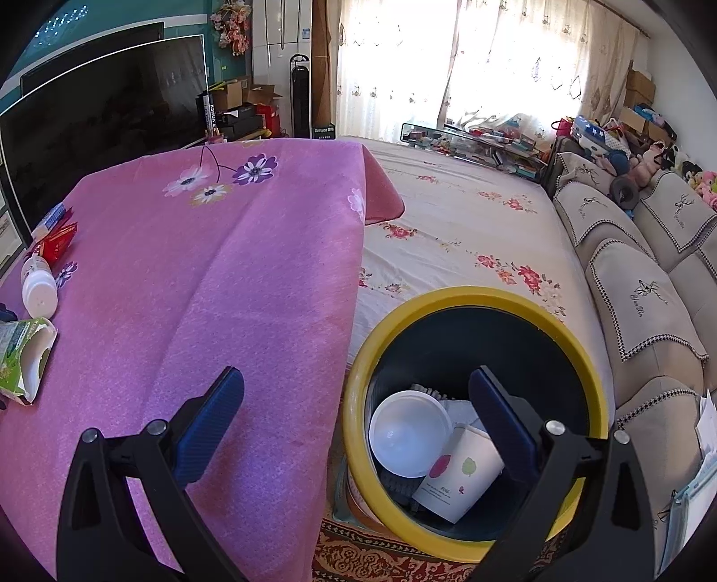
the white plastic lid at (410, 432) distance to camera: 10.6 in
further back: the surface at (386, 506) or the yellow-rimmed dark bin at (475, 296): the yellow-rimmed dark bin at (475, 296)
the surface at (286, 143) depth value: 12.1 in
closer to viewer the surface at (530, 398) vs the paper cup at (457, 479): the paper cup at (457, 479)
